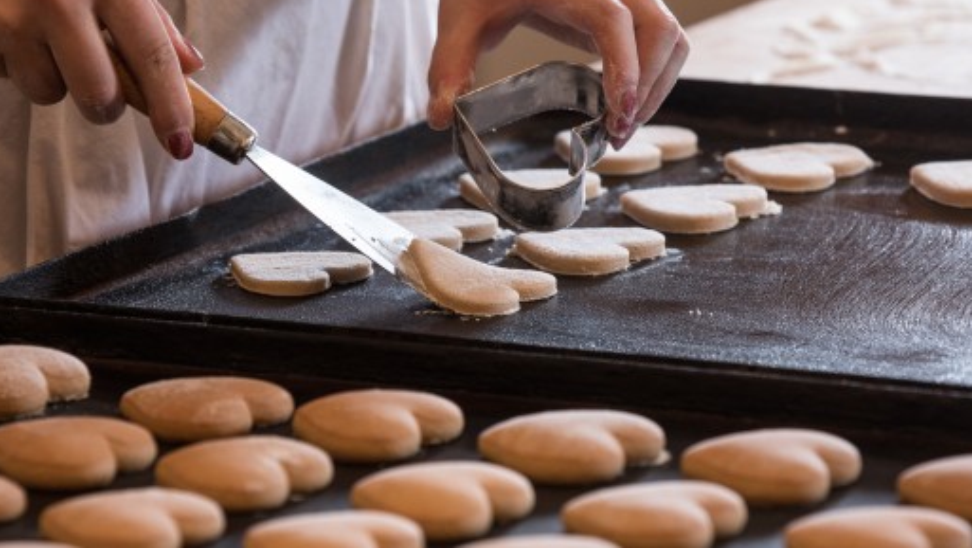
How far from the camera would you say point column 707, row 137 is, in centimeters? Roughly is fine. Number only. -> 156
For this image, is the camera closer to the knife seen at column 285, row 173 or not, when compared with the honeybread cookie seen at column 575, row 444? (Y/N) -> N
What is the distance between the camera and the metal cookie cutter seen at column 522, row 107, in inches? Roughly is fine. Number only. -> 52
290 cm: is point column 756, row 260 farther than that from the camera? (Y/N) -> N
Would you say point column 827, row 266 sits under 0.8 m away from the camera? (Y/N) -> N
